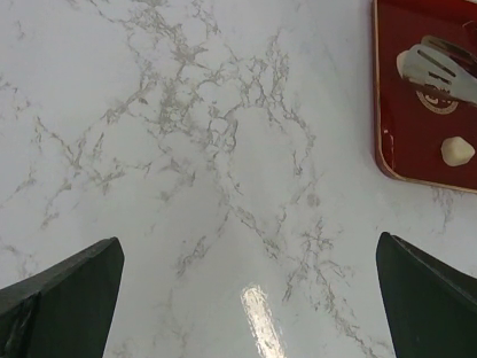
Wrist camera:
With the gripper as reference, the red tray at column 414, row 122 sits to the right.
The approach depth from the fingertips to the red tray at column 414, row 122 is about 27.4 cm.
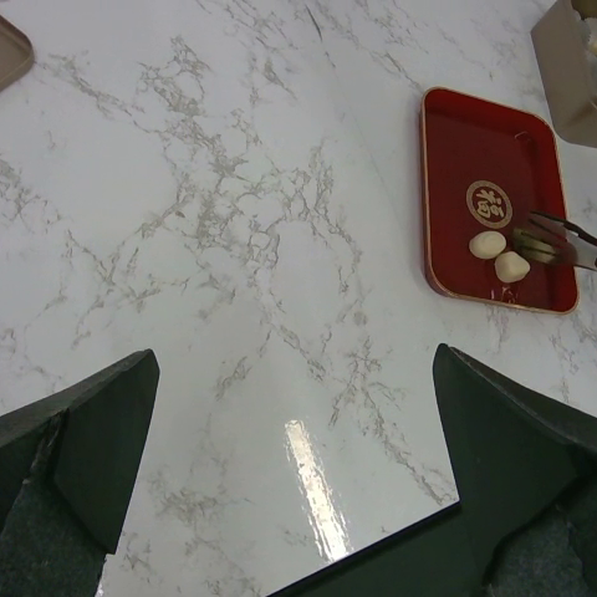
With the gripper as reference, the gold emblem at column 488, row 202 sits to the right.
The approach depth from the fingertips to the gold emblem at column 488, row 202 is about 32.0 cm.
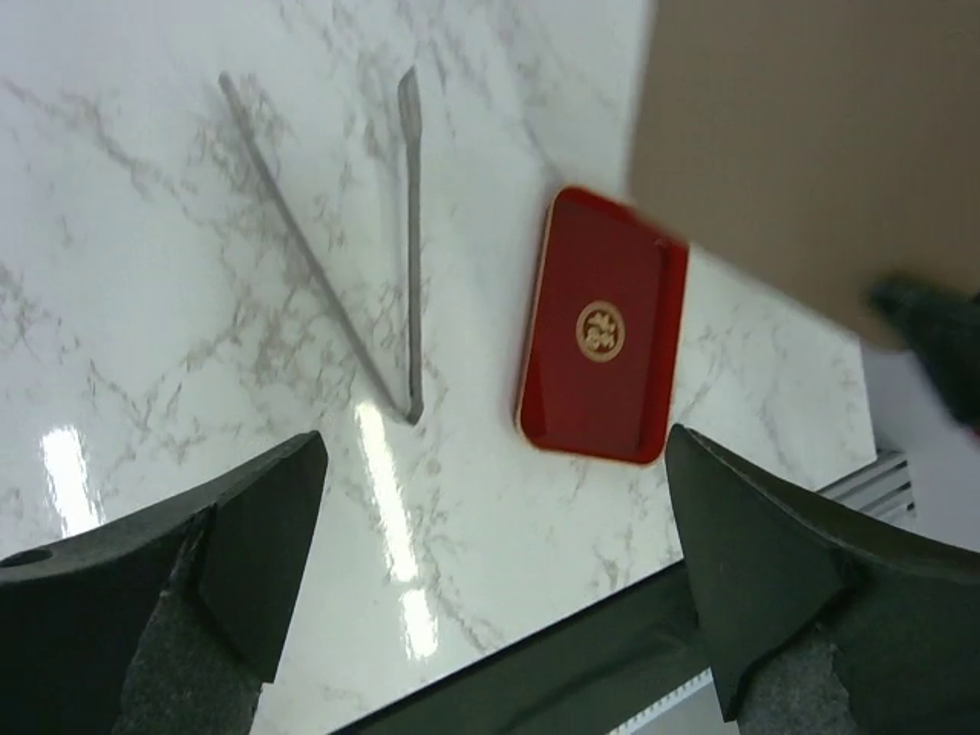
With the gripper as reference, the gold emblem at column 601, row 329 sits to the right.
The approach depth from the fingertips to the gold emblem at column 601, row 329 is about 30.8 cm.
